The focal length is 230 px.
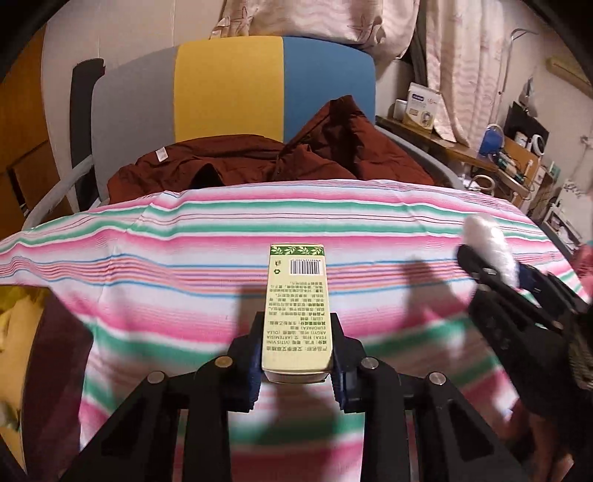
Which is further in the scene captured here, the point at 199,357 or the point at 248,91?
the point at 248,91

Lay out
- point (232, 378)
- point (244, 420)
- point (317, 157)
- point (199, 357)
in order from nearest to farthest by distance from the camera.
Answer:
point (232, 378)
point (244, 420)
point (199, 357)
point (317, 157)

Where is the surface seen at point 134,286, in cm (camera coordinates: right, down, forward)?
(-12.7, 2.1, 14.8)

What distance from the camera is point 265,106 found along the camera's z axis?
635 mm

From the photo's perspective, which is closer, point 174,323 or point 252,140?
point 174,323

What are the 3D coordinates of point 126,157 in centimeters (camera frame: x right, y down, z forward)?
(-60.8, -36.8, 59.3)

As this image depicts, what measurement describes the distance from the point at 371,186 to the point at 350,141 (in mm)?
362

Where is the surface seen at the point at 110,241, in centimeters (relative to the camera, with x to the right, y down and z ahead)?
(-19.9, -2.0, 18.5)

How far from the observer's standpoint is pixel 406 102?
33.74 inches

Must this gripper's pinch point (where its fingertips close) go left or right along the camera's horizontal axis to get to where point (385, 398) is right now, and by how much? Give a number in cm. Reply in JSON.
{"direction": "right", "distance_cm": 2.8}

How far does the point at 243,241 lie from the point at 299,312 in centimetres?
12.5

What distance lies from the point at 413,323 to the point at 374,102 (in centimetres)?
89.5

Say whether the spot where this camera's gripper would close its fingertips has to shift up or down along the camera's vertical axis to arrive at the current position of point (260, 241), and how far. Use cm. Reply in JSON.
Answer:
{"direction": "up", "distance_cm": 5.2}

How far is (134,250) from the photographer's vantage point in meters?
0.178

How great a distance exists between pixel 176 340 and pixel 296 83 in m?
0.819

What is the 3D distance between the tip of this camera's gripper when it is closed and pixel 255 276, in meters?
0.061

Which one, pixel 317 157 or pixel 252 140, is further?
pixel 252 140

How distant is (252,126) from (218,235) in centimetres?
63.0

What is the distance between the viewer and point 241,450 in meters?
0.088

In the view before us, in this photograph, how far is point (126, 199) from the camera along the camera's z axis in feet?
1.710

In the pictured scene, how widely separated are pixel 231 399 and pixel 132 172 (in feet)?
2.494

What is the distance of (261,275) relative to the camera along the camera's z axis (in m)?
0.180

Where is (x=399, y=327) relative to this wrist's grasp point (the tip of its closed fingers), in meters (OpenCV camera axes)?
(0.080, 0.017, 0.026)

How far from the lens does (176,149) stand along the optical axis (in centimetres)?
60.8

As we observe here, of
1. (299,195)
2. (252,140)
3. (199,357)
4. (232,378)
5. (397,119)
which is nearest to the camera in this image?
(232,378)

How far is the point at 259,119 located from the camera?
659 mm

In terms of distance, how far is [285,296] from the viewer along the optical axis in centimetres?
10.4
